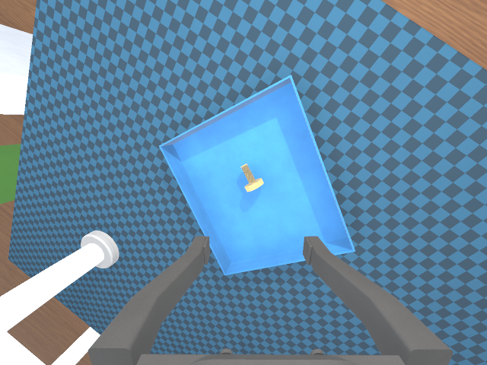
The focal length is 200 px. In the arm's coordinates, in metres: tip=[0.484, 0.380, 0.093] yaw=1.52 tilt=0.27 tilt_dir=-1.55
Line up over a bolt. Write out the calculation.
Bolt: pixel (251, 179)
Where the gripper would land: (276, 189)
Offset right in the picture ≈ -0.035 m
Offset up in the picture ≈ 0.019 m
Picture right, in the arm's axes = (cos(yaw), sin(yaw)) = (cos(1.52), sin(1.52)) = (0.051, 0.999)
Picture up, in the arm's axes = (-sin(yaw), cos(yaw)) = (-0.999, 0.051)
Move = offset right × picture right + offset up × picture up = -0.035 × (0.051, 0.999) + 0.019 × (-0.999, 0.051) = (-0.021, -0.034) m
Goal = tip + move = (0.484, 0.380) + (-0.021, -0.034) = (0.463, 0.346) m
Length of the move = √((-0.021)² + (-0.034)²) = 0.040 m
Lined up already (within 0.02 m)? 0.040 ≥ 0.02, so no
